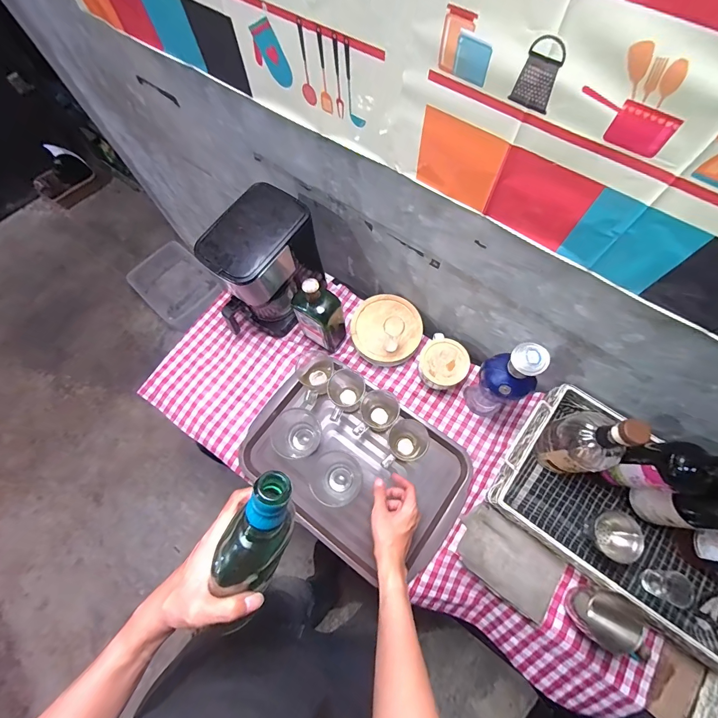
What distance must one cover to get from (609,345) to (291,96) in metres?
0.590

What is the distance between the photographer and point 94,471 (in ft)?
4.504

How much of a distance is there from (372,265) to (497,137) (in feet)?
1.300

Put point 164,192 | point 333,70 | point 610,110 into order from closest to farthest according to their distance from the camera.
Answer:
1. point 610,110
2. point 333,70
3. point 164,192

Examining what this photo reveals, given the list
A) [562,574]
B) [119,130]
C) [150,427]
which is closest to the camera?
[562,574]

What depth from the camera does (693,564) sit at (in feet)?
2.017

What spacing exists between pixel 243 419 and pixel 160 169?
874mm

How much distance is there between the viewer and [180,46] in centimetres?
58.4

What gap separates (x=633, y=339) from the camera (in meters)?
0.485

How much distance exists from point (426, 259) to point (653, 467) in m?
0.470

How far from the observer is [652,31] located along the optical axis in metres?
0.258

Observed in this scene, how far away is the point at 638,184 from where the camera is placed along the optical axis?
1.116ft

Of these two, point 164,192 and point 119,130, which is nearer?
point 119,130

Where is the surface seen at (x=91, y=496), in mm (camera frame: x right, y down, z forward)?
(-1022, 524, 1362)

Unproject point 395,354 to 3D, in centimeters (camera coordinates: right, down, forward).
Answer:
(7.7, -0.9, 75.7)

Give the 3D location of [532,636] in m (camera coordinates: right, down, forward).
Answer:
(0.292, 0.468, 0.601)

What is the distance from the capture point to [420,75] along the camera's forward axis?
387 millimetres

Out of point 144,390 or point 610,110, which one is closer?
point 610,110

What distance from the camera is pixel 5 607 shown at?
1.242 meters

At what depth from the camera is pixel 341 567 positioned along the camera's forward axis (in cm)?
128.4

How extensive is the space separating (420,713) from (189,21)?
37.26 inches

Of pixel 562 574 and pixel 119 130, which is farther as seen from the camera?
pixel 119 130

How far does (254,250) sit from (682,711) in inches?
39.04
